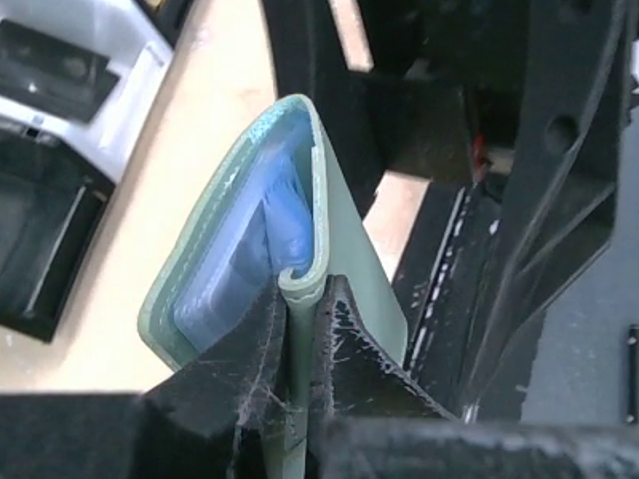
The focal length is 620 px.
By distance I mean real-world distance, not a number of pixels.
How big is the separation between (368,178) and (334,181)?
0.271ft

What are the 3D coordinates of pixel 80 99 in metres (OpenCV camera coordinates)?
(-0.189, -0.111, 0.491)

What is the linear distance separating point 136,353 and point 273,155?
343 mm

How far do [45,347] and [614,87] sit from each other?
1.331 ft

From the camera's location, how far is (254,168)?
0.154 metres

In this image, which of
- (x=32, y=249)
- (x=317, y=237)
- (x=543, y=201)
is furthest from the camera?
(x=32, y=249)

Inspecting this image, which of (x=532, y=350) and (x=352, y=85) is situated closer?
(x=352, y=85)

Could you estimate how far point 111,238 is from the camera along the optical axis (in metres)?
0.475

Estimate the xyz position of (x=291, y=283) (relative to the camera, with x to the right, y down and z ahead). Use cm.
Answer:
(-0.6, 0.9, 12.7)

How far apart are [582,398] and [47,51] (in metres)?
0.549

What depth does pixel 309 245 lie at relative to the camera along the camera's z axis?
0.148m

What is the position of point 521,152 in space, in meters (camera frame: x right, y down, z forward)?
(0.054, -0.023, 0.162)

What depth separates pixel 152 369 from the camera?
18.19 inches

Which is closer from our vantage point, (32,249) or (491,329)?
(491,329)

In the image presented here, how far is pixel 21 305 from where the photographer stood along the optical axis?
1.447 ft

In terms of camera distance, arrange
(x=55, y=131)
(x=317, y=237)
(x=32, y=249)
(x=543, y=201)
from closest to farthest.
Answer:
(x=317, y=237)
(x=543, y=201)
(x=55, y=131)
(x=32, y=249)

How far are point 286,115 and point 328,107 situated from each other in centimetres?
4.5

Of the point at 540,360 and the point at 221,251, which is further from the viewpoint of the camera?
the point at 540,360

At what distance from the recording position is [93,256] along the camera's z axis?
468 mm

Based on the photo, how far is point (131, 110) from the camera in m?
0.467

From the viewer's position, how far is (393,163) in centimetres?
24.4

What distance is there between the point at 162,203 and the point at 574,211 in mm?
371

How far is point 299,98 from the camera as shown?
0.163m
